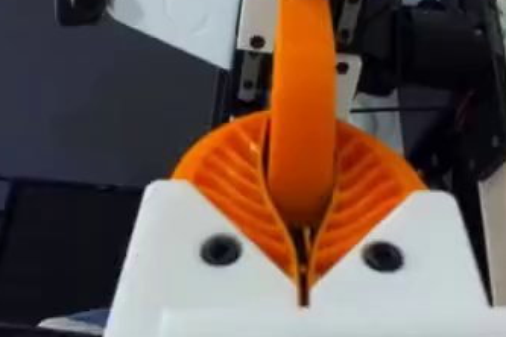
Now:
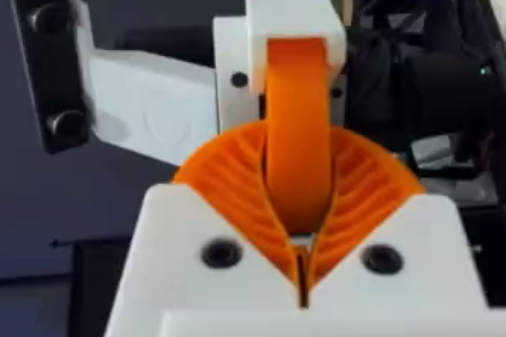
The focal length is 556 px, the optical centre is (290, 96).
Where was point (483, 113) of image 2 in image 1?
[467, 73]
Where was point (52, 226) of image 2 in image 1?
out of view
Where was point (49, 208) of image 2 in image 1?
out of view
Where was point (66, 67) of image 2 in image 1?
out of view
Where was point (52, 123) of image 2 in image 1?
out of view
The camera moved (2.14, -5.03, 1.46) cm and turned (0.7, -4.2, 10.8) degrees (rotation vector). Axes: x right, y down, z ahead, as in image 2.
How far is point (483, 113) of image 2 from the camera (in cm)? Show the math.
Match in image 1: (467, 73)
Lens distortion: small
Without the rotation = (467, 73) rotated by (-0.7, 4.2, -10.8) degrees = (506, 42)
Disparity in y = 42 - 113 = -71 px
Pixels from centre = 42 - 96 = -54 px
Depth = (focal length * move down - pixels from centre * move ahead) / disparity = (556 * (-5.03) - (-54) * 1.46) / (-71) = (-2796.68 - (-78.84)) / (-71) = -2717.84 / (-71) = 38.3 cm
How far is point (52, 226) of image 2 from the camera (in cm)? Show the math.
Match in image 1: out of view, so can't triangulate
Estimated depth ≈ 182.9 cm
